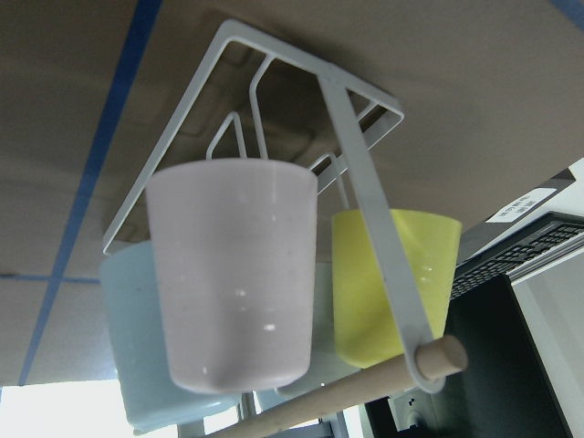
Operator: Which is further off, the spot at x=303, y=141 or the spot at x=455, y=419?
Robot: Looks like the spot at x=455, y=419.
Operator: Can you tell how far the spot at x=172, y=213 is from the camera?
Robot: It's 6.6 inches away.
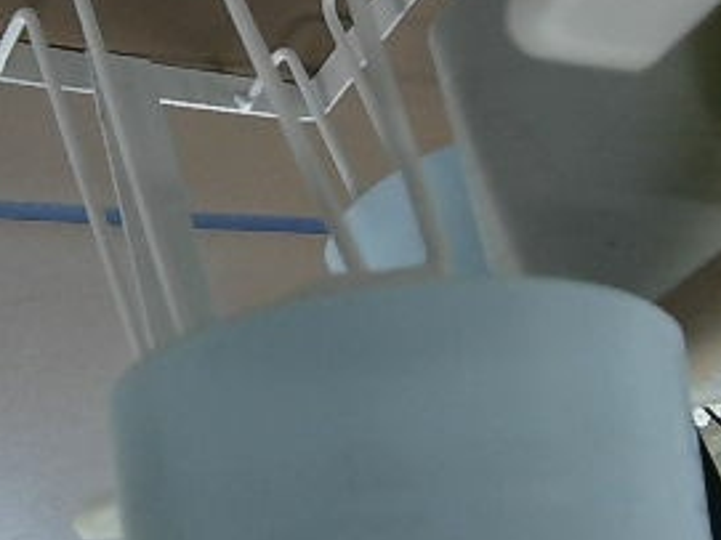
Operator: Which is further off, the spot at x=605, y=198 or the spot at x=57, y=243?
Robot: Looks like the spot at x=57, y=243.
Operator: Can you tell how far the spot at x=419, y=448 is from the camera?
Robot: It's 4.5 inches away.
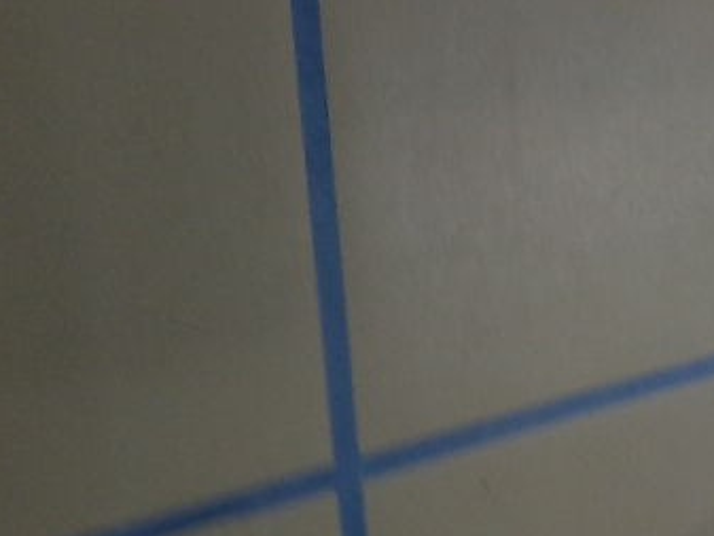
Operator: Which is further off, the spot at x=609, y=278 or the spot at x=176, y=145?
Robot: Looks like the spot at x=609, y=278.
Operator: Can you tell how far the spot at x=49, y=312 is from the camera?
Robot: It's 12.2 inches away.
